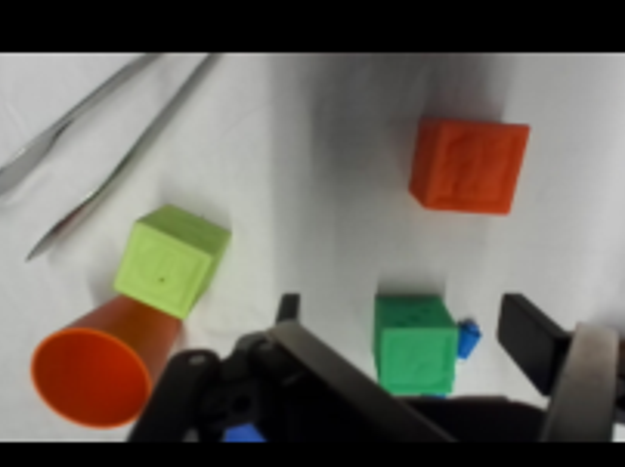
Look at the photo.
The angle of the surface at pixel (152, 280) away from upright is 85°.
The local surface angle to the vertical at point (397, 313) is 3°.
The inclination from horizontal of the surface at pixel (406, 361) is 1°.
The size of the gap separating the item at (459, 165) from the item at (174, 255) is 135 mm.
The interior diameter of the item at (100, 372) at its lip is 72 mm.
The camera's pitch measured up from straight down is 15°.
